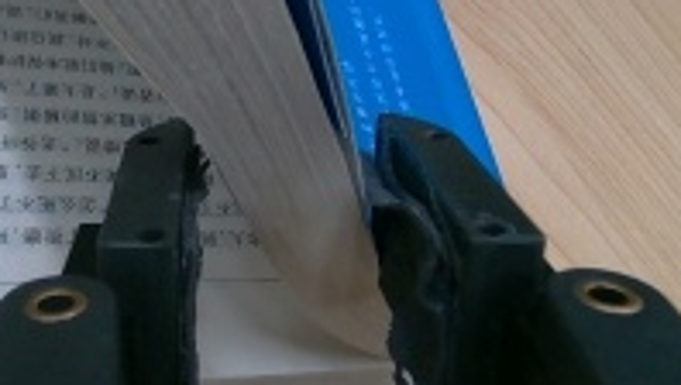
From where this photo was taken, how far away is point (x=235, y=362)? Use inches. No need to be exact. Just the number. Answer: 6
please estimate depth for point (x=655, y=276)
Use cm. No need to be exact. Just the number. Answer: 21
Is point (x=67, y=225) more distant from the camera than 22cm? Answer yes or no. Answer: no
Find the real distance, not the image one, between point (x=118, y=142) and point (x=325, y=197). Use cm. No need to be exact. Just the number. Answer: 8
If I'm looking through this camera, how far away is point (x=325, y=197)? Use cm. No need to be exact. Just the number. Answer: 9
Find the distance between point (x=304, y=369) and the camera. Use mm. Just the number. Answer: 145
